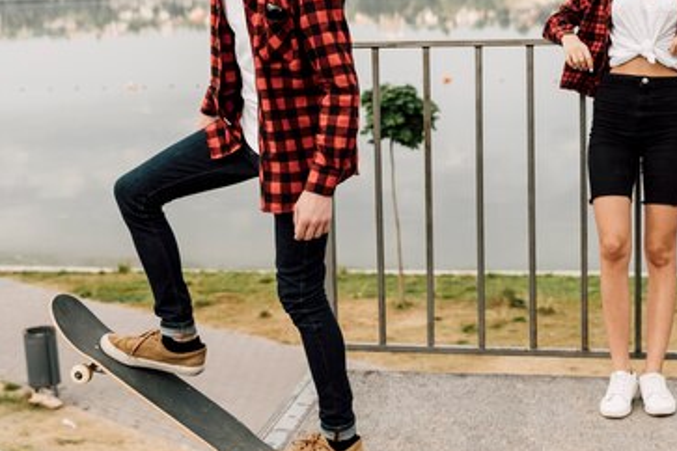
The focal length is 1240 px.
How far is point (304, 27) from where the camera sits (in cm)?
252

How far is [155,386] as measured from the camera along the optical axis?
10.1 ft

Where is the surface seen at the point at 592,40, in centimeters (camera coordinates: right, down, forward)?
(66, -48, 316)

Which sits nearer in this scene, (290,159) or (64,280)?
(290,159)

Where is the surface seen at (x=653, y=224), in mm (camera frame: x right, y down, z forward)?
(822, -2, 3204)

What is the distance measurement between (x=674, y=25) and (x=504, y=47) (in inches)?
23.4

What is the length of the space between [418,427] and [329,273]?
2.51 ft

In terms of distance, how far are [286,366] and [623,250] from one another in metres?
7.06

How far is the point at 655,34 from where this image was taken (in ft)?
10.0

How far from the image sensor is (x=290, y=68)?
259cm

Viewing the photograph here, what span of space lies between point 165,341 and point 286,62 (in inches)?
34.2

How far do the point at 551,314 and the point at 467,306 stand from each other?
38.8 inches

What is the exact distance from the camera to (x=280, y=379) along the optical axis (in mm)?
9455

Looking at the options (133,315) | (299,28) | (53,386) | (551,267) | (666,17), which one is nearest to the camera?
(299,28)

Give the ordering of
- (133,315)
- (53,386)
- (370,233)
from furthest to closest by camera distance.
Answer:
(370,233)
(133,315)
(53,386)

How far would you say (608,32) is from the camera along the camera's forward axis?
3124 millimetres

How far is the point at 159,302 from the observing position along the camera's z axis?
9.97 ft

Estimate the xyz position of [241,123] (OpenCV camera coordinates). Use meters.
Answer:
(-0.22, -0.23, 2.82)

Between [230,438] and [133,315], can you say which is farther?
[133,315]

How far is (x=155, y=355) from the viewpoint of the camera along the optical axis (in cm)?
308

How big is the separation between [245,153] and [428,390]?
1054mm

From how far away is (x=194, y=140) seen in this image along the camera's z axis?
286cm

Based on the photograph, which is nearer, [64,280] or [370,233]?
[64,280]
